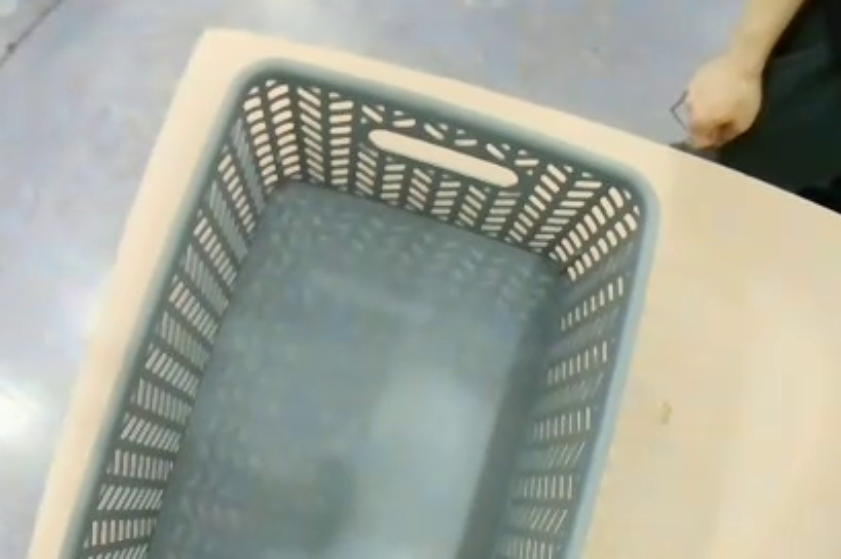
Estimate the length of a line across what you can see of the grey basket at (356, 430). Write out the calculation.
Real span ~ 22.4 cm
Edge pixels: (140, 343), (595, 492)
Apparent span = sqrt((595 - 140)**2 + (492 - 343)**2) = 479 px
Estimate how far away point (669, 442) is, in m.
0.463
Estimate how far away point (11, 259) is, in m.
1.323
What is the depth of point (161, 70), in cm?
139.5
